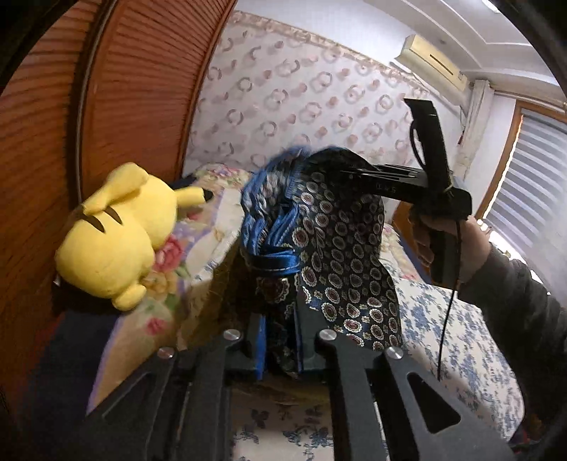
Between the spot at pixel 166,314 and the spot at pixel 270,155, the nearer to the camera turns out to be the spot at pixel 166,314.
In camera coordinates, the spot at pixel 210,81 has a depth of 151 cm.
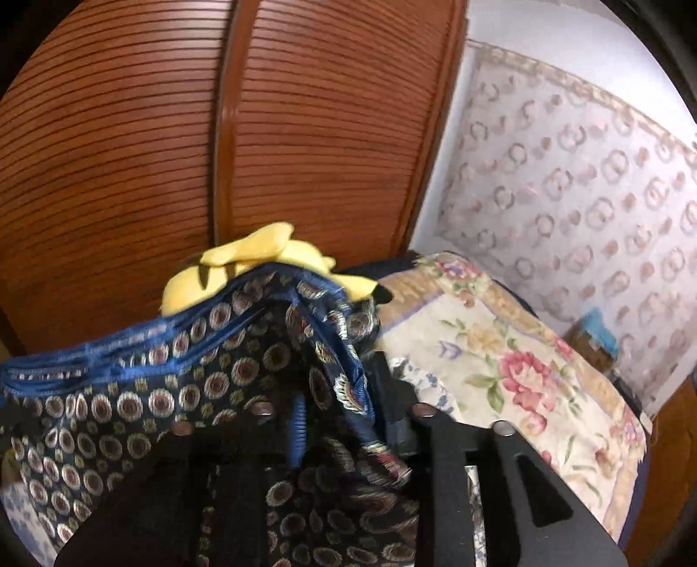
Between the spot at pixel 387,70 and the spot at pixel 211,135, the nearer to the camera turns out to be the spot at pixel 211,135.
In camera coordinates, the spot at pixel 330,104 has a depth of 54 cm.
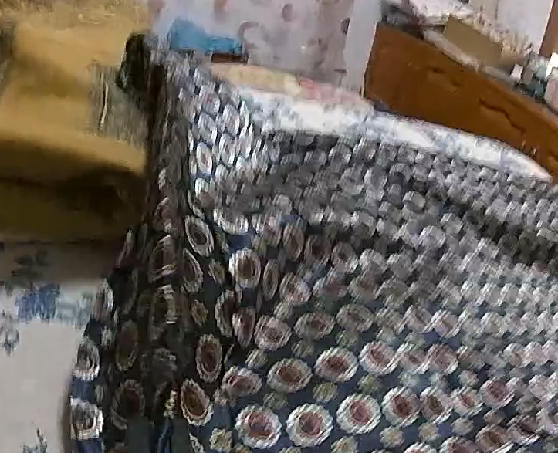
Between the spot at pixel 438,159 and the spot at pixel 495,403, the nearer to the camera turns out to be the spot at pixel 495,403.
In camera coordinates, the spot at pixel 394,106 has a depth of 229 cm.
